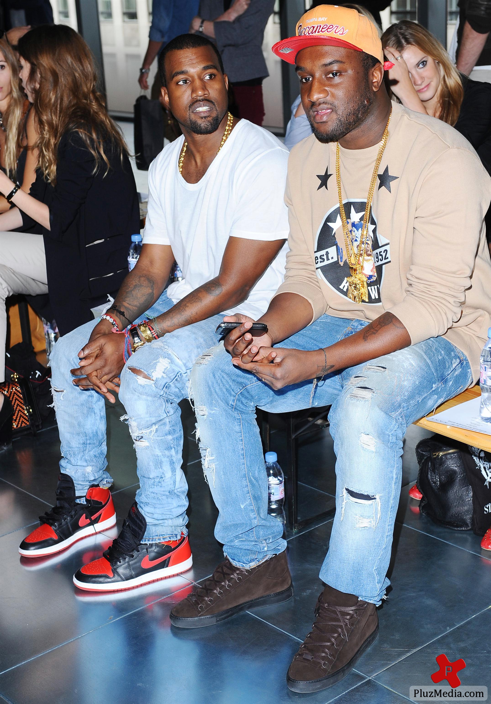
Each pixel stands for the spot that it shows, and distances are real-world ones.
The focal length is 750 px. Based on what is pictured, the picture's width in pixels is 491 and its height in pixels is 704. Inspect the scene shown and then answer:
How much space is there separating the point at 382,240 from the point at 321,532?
39.8 inches

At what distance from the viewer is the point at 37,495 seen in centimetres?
286

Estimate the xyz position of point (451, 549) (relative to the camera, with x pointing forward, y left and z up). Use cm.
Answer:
(236, -65, -62)

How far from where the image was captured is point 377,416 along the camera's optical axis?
5.91 ft

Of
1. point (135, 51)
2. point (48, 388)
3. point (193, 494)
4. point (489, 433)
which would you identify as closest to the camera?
point (489, 433)

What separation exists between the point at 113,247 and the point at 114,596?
1552 millimetres

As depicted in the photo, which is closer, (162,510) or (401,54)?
(162,510)

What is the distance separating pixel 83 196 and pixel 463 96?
162 centimetres

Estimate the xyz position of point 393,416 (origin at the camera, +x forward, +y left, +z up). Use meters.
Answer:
(1.84, -0.36, -0.16)

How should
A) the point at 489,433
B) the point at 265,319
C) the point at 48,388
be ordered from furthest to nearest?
the point at 48,388
the point at 265,319
the point at 489,433

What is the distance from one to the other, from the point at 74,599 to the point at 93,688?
0.41 metres

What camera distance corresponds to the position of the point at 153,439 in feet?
7.25

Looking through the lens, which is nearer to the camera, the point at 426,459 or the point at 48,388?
the point at 426,459

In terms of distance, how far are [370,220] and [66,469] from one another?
1.31 metres

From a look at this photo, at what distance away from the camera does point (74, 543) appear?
2.54m

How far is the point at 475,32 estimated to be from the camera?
4797mm

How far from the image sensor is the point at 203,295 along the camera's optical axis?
2.35 m

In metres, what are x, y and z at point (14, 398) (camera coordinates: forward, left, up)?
(3.32, 1.02, -0.21)

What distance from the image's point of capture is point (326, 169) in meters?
2.23

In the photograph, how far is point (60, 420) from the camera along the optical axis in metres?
2.53

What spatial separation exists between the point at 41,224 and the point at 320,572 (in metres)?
2.00

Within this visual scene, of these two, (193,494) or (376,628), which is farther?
(193,494)

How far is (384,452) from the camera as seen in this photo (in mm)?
1809
